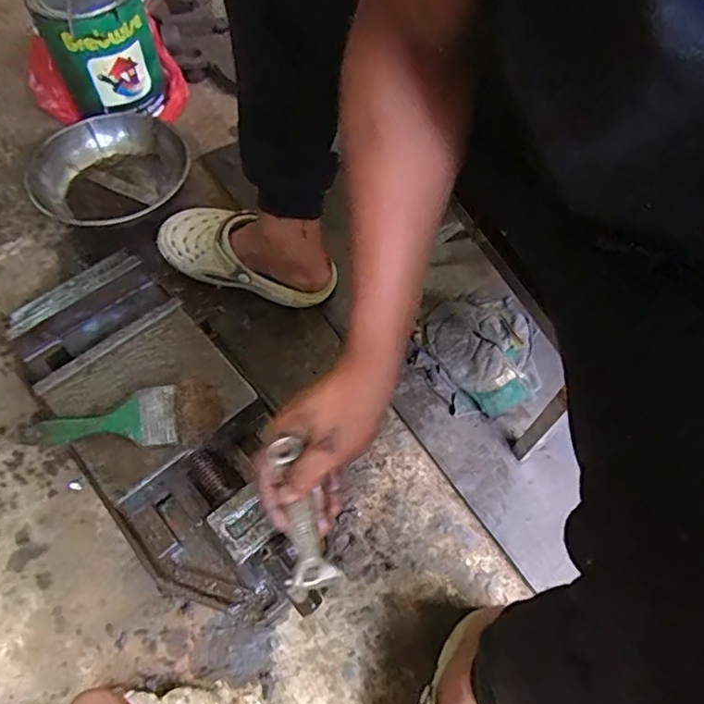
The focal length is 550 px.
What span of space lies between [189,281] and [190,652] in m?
0.49

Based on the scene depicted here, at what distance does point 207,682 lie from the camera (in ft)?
1.84

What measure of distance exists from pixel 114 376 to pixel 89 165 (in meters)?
0.54

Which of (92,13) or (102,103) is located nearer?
(92,13)

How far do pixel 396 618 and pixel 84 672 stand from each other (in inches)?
13.10

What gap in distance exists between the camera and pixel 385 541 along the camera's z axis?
0.63 meters

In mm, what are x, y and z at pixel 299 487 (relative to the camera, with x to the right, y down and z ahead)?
(-36, 92, 373)

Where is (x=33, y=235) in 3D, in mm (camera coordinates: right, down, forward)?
(-529, -194, 904)

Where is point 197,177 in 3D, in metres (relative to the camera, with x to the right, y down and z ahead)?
(-0.266, -0.301, 0.940)

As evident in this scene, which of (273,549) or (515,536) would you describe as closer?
(273,549)

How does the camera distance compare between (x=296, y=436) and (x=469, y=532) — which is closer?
(x=296, y=436)

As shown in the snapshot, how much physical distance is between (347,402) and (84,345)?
48.2 centimetres

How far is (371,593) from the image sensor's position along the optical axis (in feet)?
2.00

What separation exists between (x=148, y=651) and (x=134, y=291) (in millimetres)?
425

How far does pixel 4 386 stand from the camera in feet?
2.48

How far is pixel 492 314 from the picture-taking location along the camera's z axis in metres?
0.76

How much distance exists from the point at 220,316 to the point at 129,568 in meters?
0.34

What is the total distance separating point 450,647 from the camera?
1.800ft

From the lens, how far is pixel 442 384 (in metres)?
0.71

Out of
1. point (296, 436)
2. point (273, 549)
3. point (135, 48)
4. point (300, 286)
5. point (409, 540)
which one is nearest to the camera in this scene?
point (296, 436)

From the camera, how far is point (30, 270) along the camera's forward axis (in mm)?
868

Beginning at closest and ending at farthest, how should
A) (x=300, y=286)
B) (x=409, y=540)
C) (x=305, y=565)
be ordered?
(x=305, y=565) → (x=409, y=540) → (x=300, y=286)

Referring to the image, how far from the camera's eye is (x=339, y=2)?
0.75m
